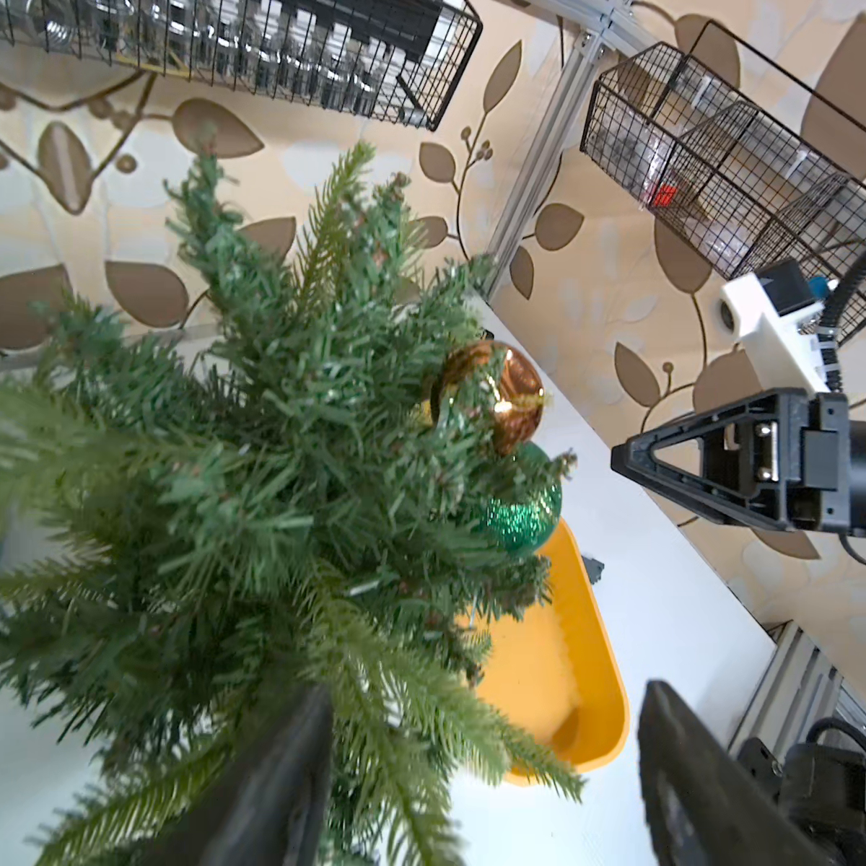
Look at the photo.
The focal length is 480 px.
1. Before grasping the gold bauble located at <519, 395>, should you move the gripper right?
Yep.
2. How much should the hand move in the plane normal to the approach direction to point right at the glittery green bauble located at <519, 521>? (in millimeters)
13 millimeters right; 32 millimeters down.
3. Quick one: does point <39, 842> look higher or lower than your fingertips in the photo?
Lower.
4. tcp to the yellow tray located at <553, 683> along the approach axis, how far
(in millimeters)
270 millimeters.
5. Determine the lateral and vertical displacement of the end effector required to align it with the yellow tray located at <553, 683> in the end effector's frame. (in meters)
0.068 meters right; 0.351 meters down.
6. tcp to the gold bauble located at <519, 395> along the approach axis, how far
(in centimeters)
11.2 centimeters.
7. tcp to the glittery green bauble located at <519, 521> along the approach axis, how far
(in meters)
0.099 meters.
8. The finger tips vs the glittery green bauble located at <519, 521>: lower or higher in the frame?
Lower.
